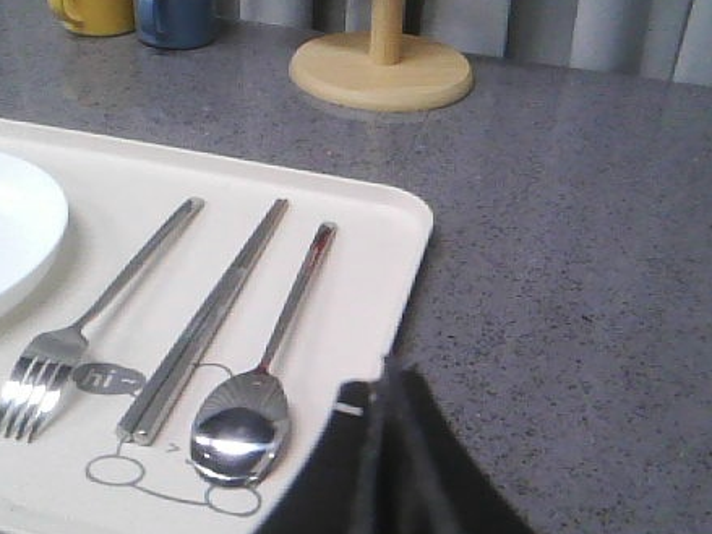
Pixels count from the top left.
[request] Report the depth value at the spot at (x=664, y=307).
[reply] That's 0.409 metres.
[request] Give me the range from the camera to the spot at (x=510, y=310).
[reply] Close to 0.400 metres.
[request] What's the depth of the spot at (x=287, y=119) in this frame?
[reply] 0.570 metres from the camera.
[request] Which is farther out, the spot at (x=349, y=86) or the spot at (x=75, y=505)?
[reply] The spot at (x=349, y=86) lies farther out.
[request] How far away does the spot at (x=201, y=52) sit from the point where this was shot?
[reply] Its depth is about 0.664 metres.
